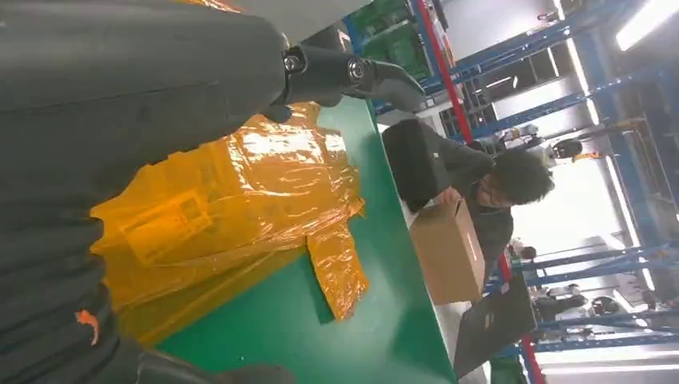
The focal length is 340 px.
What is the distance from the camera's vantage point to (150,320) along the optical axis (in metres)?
0.23

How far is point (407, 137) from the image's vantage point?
0.88 m

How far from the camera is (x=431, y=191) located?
2.850 feet

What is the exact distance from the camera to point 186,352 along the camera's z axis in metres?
0.25

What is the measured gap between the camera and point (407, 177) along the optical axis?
34.58 inches

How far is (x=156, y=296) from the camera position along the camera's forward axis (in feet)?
0.79

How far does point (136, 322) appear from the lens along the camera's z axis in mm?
223

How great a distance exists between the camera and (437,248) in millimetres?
838

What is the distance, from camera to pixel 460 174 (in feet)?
4.35
